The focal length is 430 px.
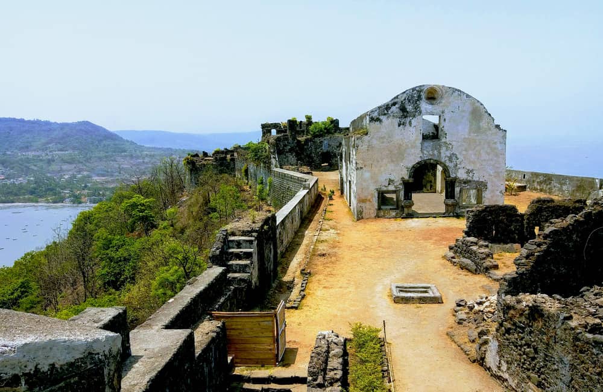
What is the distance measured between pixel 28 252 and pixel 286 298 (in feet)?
77.8

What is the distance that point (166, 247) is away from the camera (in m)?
13.3

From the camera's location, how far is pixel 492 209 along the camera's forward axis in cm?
1305

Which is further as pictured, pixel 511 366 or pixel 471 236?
pixel 471 236

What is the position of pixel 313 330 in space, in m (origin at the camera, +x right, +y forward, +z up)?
(0.22, 7.83, -2.44)

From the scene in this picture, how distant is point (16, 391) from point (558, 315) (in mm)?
5493

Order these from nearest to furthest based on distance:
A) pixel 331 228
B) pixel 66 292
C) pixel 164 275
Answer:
pixel 164 275
pixel 331 228
pixel 66 292

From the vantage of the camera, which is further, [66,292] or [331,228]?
[66,292]

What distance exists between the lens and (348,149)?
2148 cm

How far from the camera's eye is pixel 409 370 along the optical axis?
21.3ft

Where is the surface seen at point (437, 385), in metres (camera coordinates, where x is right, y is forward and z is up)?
(1.91, 6.07, -2.67)

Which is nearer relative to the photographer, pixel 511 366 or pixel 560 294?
pixel 511 366

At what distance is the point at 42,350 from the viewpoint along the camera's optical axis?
1795mm

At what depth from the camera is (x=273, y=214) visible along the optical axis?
1047 cm

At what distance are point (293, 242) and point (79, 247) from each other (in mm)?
14306

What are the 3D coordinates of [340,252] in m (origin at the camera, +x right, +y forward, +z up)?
(1.20, 13.34, -1.75)

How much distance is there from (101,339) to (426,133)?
2401 centimetres

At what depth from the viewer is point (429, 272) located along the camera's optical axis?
36.9 ft

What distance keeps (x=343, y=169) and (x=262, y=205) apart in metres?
4.92

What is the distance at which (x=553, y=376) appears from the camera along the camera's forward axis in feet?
17.1

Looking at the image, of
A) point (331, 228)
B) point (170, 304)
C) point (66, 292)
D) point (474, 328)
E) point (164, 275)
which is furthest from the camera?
point (66, 292)

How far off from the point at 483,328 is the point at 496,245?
618cm

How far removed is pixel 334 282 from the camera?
1055cm
